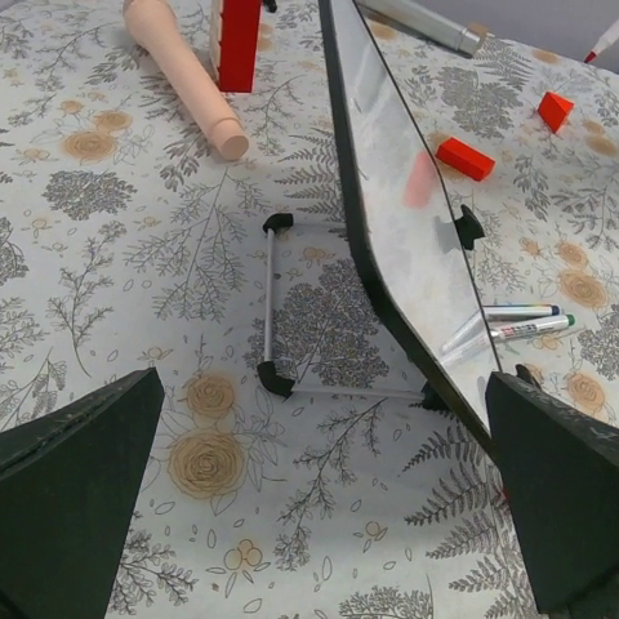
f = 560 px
(1) Which side should I shove the small orange-red block at pixel (455, 154) from, left or right, so it slides out of the frame across the more distant side edge?
Solution: right
(2) Along the camera's left-right direction, which way would the pink tube have to move to get closer to the small orange-red block at pixel (455, 154): right or left?
Solution: right
(3) If a banner gradually covered the image from the top down, which of the red block at pixel (243, 29) or the small orange-red block at pixel (455, 154) would be hidden first?
Solution: the red block
